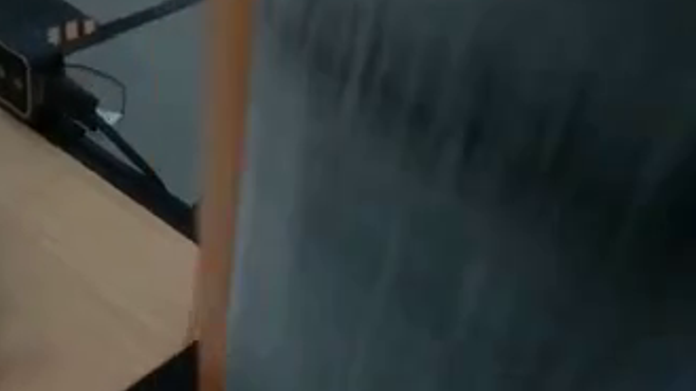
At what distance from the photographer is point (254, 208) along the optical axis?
2.32 inches

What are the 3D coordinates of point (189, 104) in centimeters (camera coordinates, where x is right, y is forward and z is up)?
(-45.2, 194.5, 25.6)

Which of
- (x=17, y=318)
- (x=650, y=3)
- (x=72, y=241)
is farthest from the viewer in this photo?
(x=72, y=241)

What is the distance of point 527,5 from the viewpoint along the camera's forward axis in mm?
44

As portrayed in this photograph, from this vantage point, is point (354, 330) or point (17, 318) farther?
point (17, 318)

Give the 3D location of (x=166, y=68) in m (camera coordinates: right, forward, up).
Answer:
(-0.549, 2.062, 0.379)

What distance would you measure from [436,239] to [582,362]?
17 mm

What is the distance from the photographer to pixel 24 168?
0.427m

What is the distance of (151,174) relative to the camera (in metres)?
0.445

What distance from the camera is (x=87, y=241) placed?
1.299 ft

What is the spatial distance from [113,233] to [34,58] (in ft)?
0.394

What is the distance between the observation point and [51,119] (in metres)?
0.434

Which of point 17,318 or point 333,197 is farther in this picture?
point 17,318

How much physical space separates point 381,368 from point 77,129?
0.418m

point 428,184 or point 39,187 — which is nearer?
point 428,184

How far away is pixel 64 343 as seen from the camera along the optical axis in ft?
1.118

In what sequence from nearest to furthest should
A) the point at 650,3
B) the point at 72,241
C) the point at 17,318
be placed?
the point at 650,3 < the point at 17,318 < the point at 72,241

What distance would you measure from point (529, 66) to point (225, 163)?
0.091ft

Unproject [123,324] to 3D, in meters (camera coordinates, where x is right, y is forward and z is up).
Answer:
(-0.121, 0.359, -0.070)

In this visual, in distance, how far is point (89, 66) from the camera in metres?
1.978

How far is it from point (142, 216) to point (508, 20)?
0.405 meters

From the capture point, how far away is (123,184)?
1.430ft

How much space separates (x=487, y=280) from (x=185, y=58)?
217.6 cm
